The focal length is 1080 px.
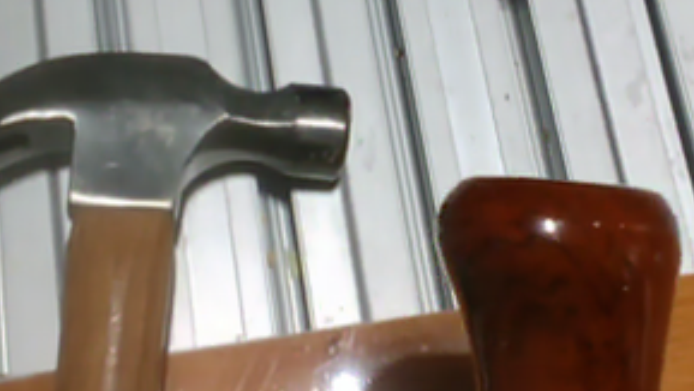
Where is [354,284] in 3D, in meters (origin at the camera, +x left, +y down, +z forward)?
(-0.002, 0.028, 0.339)

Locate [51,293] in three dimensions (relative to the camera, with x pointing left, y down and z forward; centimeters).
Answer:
(9.0, 3.0, 33.5)

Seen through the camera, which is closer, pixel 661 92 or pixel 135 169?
pixel 135 169

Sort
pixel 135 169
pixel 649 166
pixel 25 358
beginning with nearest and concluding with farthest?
pixel 135 169
pixel 25 358
pixel 649 166

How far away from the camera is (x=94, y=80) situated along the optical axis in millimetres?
311

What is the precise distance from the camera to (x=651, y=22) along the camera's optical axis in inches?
14.80

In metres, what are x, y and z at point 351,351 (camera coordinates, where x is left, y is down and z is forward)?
(-0.001, 0.048, 0.330)

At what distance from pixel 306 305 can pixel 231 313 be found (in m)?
0.023

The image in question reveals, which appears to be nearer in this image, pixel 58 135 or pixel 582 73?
pixel 58 135

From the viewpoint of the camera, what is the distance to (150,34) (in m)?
0.361

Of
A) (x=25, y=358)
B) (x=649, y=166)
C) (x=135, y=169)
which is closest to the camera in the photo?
(x=135, y=169)

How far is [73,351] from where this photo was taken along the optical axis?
0.292 m

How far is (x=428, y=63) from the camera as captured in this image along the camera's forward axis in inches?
14.24

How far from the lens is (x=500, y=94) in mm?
360

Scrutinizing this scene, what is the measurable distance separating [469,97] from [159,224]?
11.5 cm

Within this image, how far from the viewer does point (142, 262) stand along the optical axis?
0.301 m

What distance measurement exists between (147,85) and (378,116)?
0.080m

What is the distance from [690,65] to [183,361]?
0.194m

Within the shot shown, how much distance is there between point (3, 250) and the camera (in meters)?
0.338

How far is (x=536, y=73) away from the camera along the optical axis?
0.365 m

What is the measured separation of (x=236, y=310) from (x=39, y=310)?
0.194 ft

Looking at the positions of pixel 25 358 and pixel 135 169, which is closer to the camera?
pixel 135 169

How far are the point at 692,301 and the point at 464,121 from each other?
0.092 meters
